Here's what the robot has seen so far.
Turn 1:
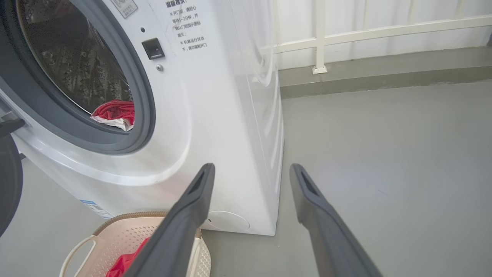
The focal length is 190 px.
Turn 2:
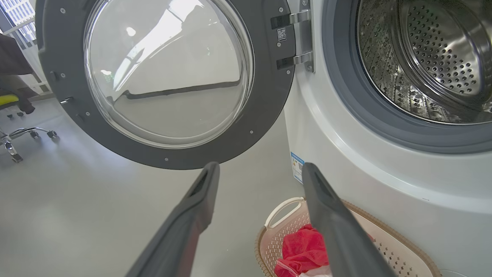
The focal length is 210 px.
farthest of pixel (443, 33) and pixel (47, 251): Pixel (47, 251)
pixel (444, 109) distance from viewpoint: 45.7 centimetres
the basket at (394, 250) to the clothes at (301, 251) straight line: 16.3 centimetres
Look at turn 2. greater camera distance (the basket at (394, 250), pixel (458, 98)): Pixel (458, 98)
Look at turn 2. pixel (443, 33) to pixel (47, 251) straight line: 127.5 centimetres
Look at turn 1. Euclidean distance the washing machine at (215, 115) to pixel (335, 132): 58.1 centimetres
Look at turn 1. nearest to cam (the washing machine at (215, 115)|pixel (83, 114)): The washing machine at (215, 115)
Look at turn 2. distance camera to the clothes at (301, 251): 37.4 centimetres
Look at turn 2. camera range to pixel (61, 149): 130.0 centimetres
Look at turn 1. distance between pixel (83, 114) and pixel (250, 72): 39.9 centimetres
